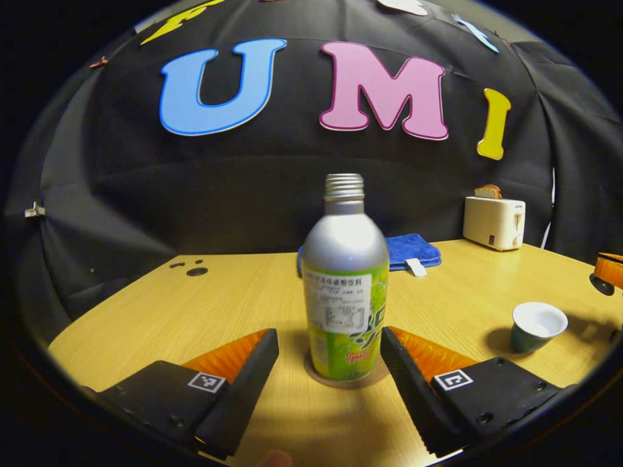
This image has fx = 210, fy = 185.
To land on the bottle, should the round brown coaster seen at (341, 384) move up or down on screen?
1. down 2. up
2
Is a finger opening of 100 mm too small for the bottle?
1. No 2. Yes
1
